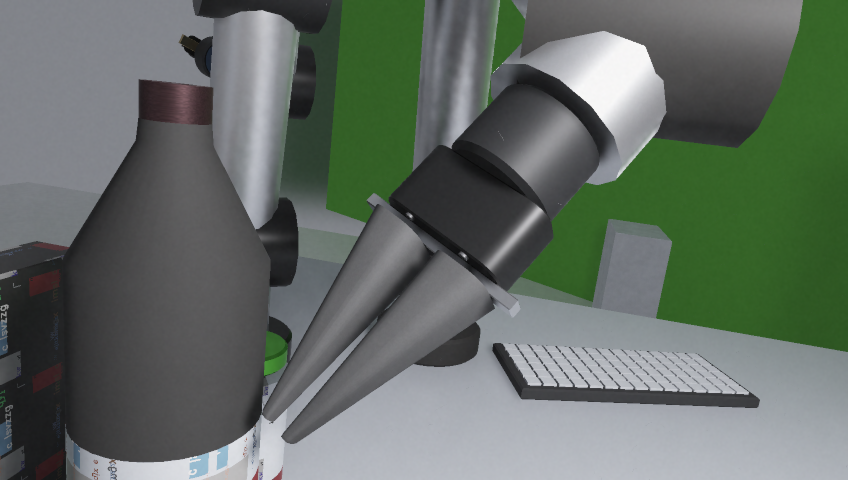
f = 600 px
Operator: What is the distance between the keyboard at [618, 376] and the surface at [393, 350], measured point to point? Use mm. Answer in JSON.
Robot: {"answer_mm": 555}
Operator: Depth estimate for the keyboard at [618, 376], please. Use mm. Answer in JSON.
Robot: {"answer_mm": 735}
Operator: Distance of the bottle at [166, 310] from the lens? Use mm. Answer in JSON.
Robot: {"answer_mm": 240}
Operator: Is the surface at [820, 22] farther from the camera than the surface at [37, 286]? Answer in JSON.
Robot: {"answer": true}
Operator: Please verify whether the lens is less than 400 millimetres from the surface at [393, 350]. Answer in JSON.
Robot: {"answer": true}
Operator: If I'm looking through this camera, how far away is the surface at [420, 118]? Use mm. Answer in JSON.
Robot: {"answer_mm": 681}
Operator: The surface at [617, 183]: how much farther than the surface at [666, 137]? Use mm. Answer in JSON.
Robot: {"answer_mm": 3588}
Operator: What's the depth to the surface at [23, 435]? Use mm. Answer in JSON.
Robot: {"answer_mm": 401}
